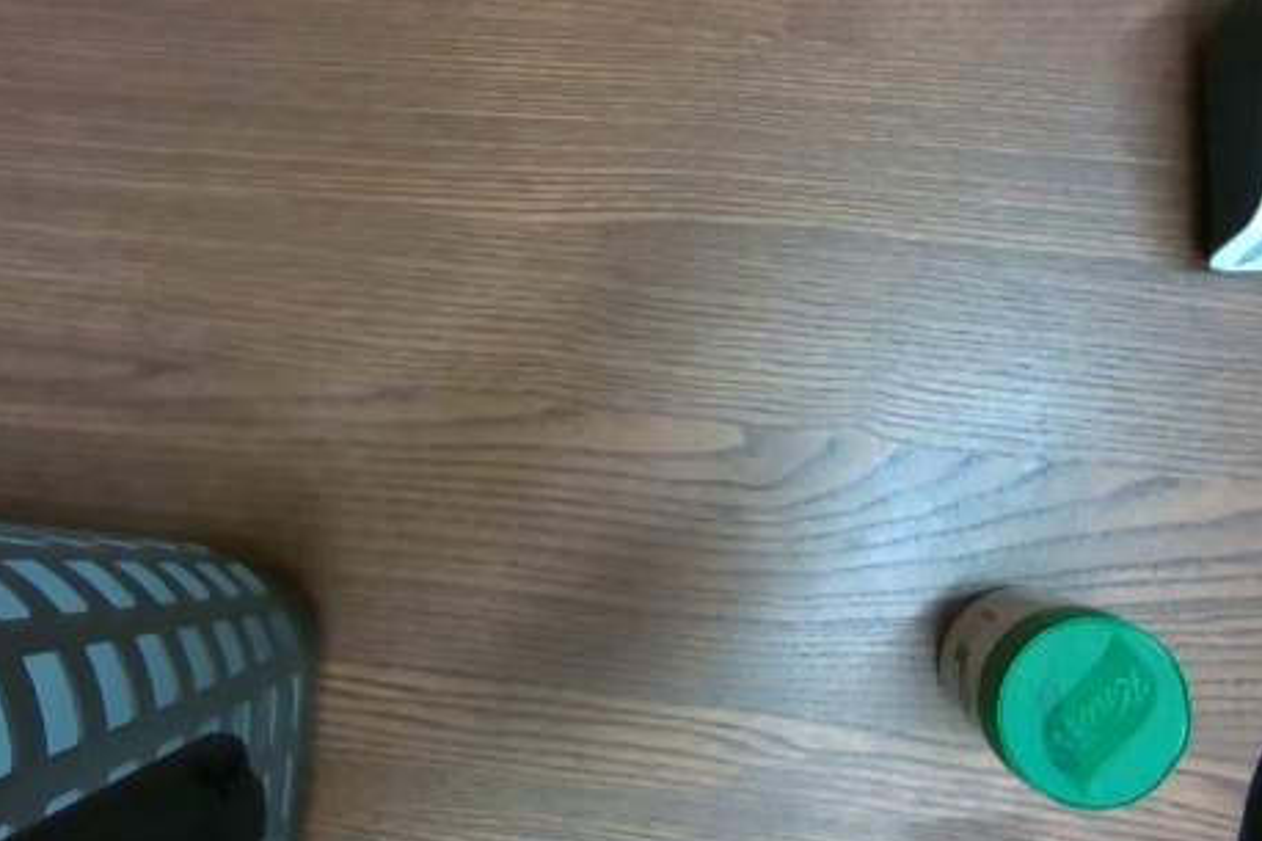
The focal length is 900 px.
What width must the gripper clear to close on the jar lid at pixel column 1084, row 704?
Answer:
approximately 6.6cm
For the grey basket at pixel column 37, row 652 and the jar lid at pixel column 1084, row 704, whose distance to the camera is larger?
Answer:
the jar lid
